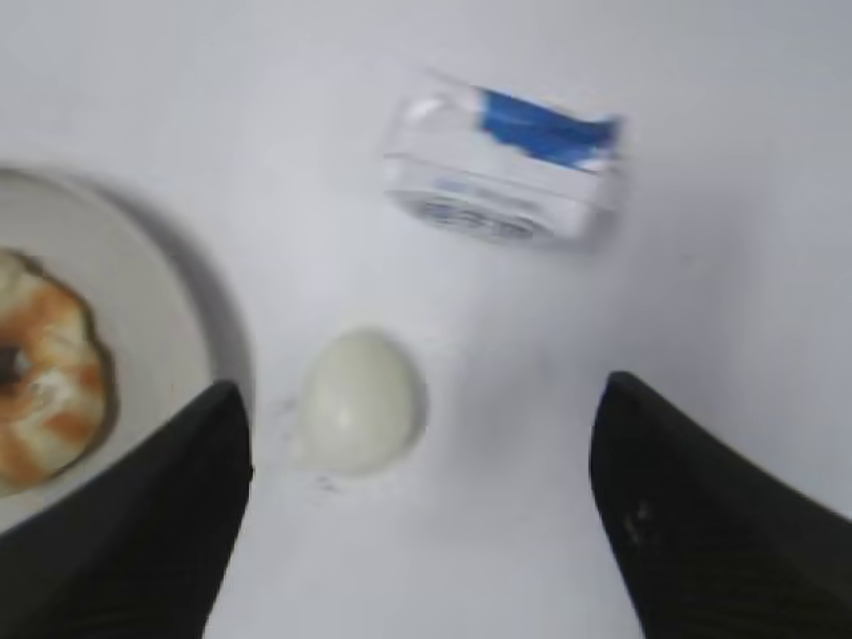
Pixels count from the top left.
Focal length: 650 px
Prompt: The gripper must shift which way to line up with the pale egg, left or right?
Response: Left.

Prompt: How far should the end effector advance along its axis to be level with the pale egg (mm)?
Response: 117 mm.

